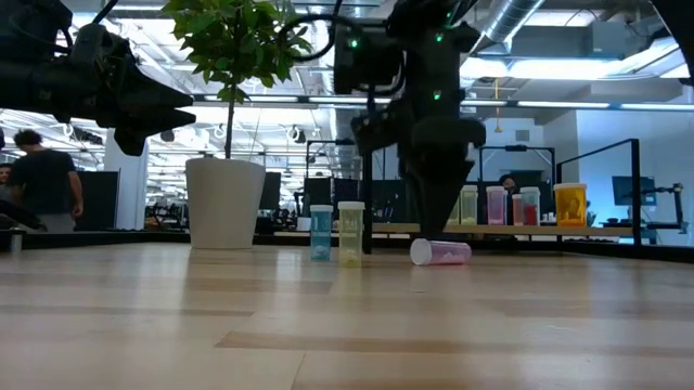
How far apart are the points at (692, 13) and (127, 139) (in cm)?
68.3
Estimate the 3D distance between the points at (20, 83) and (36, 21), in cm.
7.5
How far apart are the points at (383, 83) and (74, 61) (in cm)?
29.4
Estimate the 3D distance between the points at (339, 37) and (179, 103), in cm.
20.9
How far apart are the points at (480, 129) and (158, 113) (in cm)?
39.0
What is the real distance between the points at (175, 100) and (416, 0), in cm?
29.0
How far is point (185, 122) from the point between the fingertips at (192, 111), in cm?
2.0
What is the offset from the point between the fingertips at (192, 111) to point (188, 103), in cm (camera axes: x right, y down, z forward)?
0.3, -0.5, -1.9
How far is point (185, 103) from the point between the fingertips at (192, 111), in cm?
2.1
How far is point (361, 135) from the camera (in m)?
0.354
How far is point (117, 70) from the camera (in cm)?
38.2
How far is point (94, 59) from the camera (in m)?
0.335
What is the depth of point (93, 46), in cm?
33.9
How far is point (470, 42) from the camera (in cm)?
36.9
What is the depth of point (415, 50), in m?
0.356
